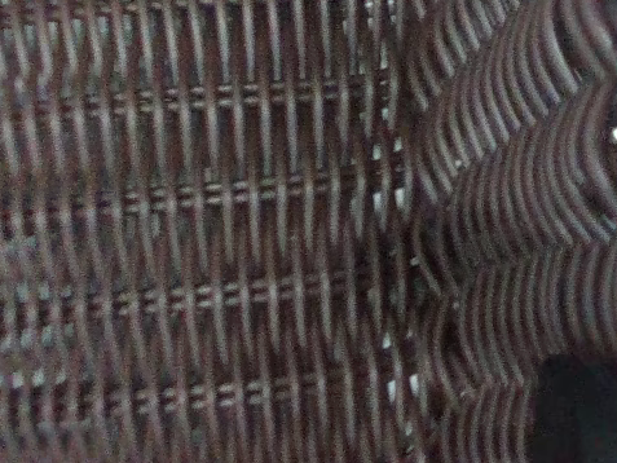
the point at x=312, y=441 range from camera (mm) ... 201
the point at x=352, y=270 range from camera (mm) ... 208
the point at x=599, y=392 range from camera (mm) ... 109
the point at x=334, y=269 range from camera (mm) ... 209
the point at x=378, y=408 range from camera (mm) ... 200
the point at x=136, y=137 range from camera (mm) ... 215
